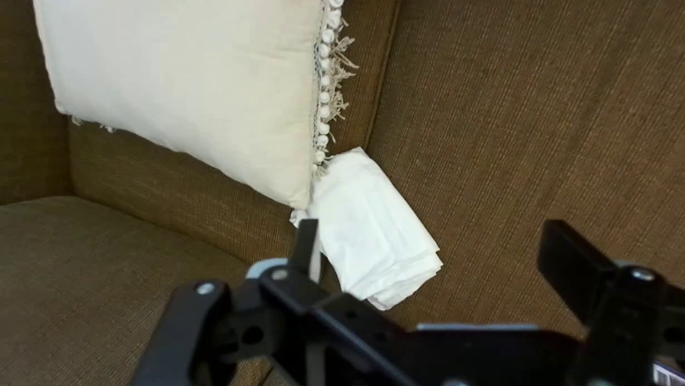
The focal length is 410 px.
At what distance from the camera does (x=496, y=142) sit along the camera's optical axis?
0.472m

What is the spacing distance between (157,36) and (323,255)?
350 mm

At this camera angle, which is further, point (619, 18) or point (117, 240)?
point (117, 240)

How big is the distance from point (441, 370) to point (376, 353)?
0.013 m

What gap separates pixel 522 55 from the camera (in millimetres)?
444

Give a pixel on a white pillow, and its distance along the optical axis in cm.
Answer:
(202,78), 46.7 cm

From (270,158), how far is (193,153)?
11.3 cm

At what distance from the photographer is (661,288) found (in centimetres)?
10.9

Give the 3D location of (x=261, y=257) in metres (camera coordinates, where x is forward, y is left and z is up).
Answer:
(0.637, 0.125, -0.099)

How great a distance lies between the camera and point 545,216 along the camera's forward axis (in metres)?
0.470

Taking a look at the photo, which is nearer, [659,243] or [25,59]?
[659,243]

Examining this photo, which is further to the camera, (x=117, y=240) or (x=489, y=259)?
(x=117, y=240)

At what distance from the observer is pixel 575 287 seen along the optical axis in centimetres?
13.4

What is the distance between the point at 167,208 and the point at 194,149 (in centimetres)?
23.0

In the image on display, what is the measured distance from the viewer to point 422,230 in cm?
52.5

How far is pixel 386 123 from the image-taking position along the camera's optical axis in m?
0.537

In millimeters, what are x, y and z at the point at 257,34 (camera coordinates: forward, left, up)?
(448, 93, 173)

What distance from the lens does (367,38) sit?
1.664 ft
